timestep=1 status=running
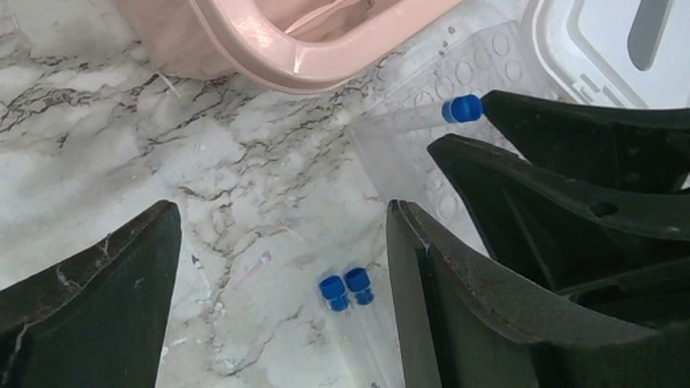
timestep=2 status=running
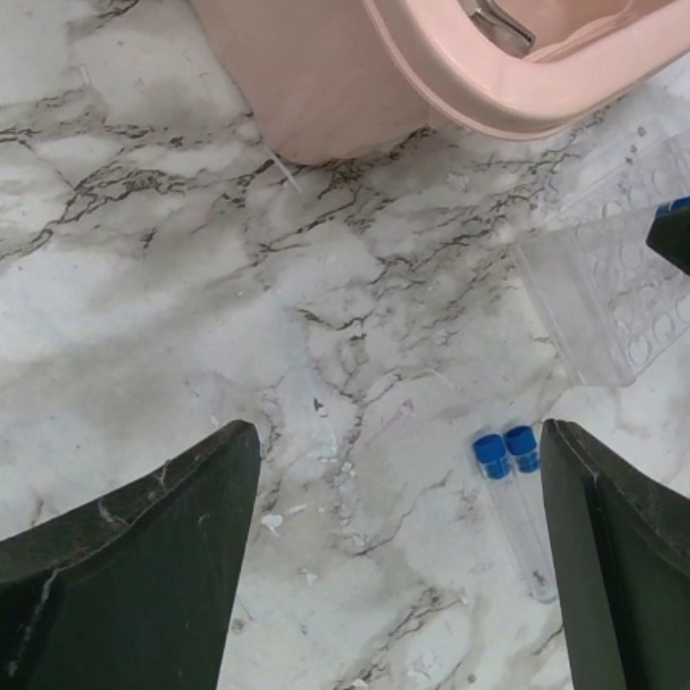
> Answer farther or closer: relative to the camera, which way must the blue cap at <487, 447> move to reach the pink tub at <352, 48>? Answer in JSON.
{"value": "closer"}
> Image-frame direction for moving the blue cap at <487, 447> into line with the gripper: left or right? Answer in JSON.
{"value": "left"}
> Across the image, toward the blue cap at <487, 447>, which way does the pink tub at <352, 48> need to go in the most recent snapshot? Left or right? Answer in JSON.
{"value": "right"}
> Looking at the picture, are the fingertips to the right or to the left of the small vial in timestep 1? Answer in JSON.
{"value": "left"}
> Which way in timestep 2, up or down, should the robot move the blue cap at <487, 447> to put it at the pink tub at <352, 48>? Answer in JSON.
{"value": "up"}
